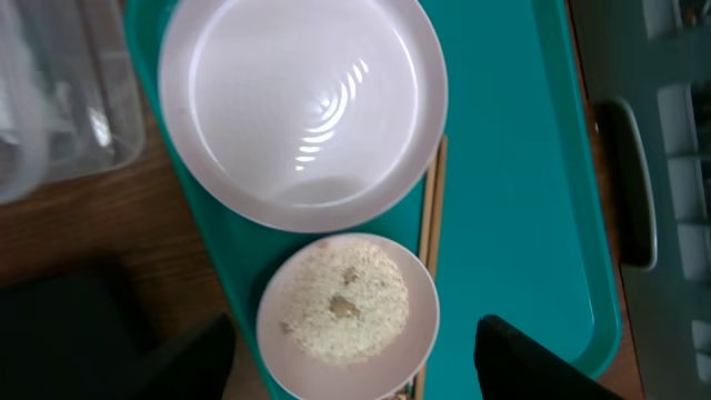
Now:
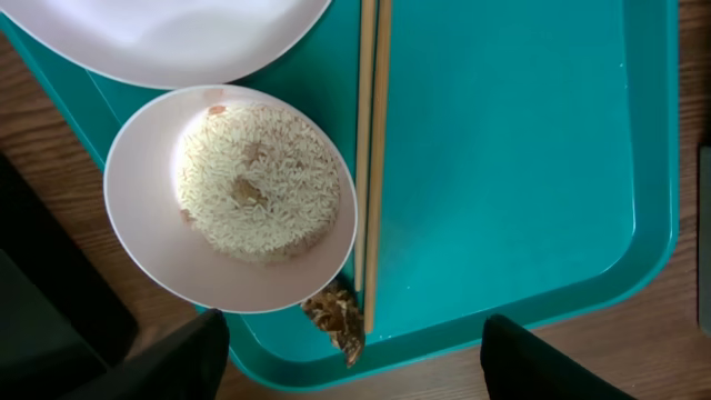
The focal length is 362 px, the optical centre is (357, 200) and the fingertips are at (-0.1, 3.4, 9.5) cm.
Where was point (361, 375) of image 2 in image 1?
out of view
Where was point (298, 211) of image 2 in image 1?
[382, 319]
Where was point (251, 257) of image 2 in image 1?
[337, 360]
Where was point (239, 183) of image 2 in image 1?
[336, 300]
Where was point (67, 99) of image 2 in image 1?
[213, 235]
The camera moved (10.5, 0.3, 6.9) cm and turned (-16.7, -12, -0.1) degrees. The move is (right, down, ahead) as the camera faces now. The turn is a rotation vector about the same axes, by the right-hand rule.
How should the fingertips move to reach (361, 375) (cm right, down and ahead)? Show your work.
Match in image 1: out of view, so can't triangulate
Depth by eye ≈ 26.1 cm
Right of the camera = (x − centre x) × depth ÷ focal length = (361 − 357) × 26.1 ÷ 362 = 0.3 cm
Down from the camera = (y − centre y) × depth ÷ focal length = (375 − 200) × 26.1 ÷ 362 = 12.6 cm
Offset = (right, down, depth) − fingertips = (0.3, 12.6, 26.1) − (-0.1, 3.4, 9.5) = (0.4, 9.2, 16.6) cm
Would the fingertips close on that exact spot? no
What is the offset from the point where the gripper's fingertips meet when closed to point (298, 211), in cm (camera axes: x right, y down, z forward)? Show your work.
Match in image 1: (382, 319)
Lens distortion: small
Corrected for the turn = (382, 319) rotated by (16.7, 12, 0.1) degrees = (458, 211)
Shift in x = 458 − 298 = 160 px
Pixels from centre = 458 − 357 = 101 px
Depth = (focal length × move right − pixels from centre × move ahead) ÷ shift = (362 × 10.5 − 101 × 6.9) ÷ 160 = (3801 − 696.9) ÷ 160 = 3104.1 ÷ 160 = 19.4 cm
Right of the camera = (x − centre x) × depth ÷ focal length = (298 − 357) × 19.4 ÷ 362 = -3.2 cm
Down from the camera = (y − centre y) × depth ÷ focal length = (211 − 200) × 19.4 ÷ 362 = 0.6 cm
Offset = (right, down, depth) − fingertips = (-3.2, 0.6, 19.4) − (-0.1, 3.4, 9.5) = (-3.1, -2.8, 9.9) cm
Would the fingertips close on that exact spot? no
